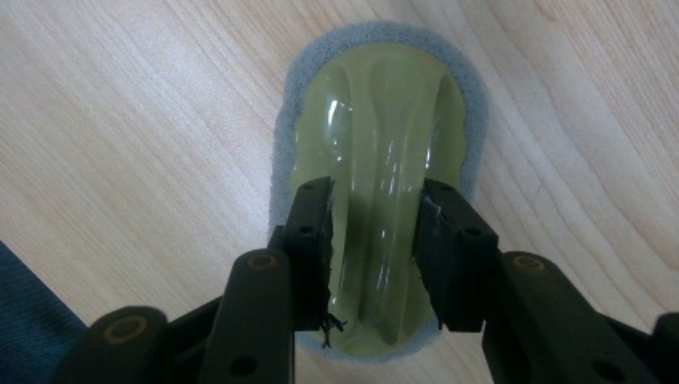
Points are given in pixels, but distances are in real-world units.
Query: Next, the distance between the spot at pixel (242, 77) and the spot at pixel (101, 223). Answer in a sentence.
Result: Measured in 3D, the distance from the spot at pixel (242, 77) to the spot at pixel (101, 223) is 0.096 m.
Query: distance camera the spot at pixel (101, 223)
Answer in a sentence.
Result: Along the camera's viewing axis, the spot at pixel (101, 223) is 0.162 m out.
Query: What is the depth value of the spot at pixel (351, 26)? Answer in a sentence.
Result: The spot at pixel (351, 26) appears at a camera distance of 0.142 m.
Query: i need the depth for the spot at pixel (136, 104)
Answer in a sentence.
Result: Along the camera's viewing axis, the spot at pixel (136, 104) is 0.150 m out.
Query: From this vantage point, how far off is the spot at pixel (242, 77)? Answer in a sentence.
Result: Seen from the camera, the spot at pixel (242, 77) lies at a depth of 0.147 m.
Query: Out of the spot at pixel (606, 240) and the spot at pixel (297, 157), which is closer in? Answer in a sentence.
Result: In this photo, of the spot at pixel (606, 240) and the spot at pixel (297, 157), the one closer to the camera is the spot at pixel (297, 157).
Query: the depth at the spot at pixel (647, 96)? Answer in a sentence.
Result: In this image, the depth of the spot at pixel (647, 96) is roughly 0.146 m.
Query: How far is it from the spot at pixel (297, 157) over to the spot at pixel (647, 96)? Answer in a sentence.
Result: From the spot at pixel (297, 157) to the spot at pixel (647, 96) it is 0.149 m.
